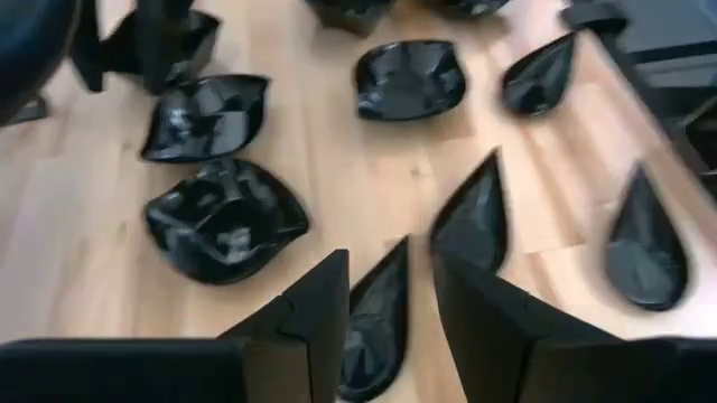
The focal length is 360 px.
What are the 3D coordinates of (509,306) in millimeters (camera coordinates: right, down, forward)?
(29, 20, 70)

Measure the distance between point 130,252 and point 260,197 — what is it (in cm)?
10.1

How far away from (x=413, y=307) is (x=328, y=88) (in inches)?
7.76

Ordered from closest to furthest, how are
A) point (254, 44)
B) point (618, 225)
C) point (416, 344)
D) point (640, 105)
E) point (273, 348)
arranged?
point (273, 348)
point (416, 344)
point (618, 225)
point (640, 105)
point (254, 44)

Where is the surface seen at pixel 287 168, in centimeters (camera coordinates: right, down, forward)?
(-5.6, -2.8, 27.8)

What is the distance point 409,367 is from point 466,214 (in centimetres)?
10.4

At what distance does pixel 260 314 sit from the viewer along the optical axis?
67 mm

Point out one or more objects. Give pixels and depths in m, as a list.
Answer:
- teardrop plate (375, 314): 0.211 m

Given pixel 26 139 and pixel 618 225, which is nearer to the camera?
pixel 618 225

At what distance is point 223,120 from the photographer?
265 millimetres

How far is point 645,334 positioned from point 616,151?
0.14 metres

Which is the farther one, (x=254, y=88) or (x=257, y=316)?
(x=254, y=88)

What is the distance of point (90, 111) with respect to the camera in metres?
0.31

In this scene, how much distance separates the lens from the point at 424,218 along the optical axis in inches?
10.05

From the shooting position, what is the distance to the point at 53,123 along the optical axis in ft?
1.00

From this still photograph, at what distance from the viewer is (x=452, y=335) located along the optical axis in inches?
3.61

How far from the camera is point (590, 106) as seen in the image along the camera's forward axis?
299 millimetres

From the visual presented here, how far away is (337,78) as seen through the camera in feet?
1.05
